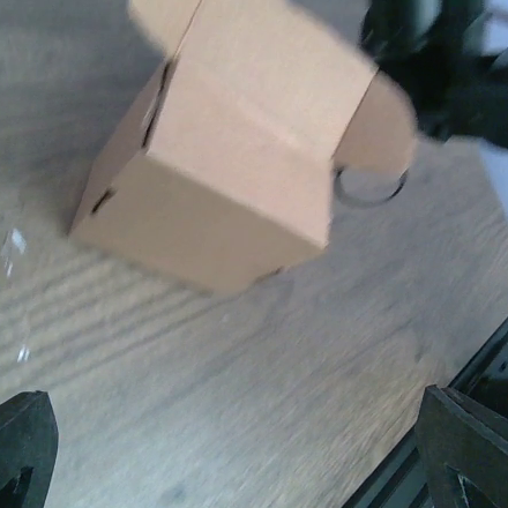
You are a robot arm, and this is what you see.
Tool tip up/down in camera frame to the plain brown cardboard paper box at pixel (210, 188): up
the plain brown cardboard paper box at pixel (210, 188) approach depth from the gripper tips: 0.127 m
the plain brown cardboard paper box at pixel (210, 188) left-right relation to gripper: left
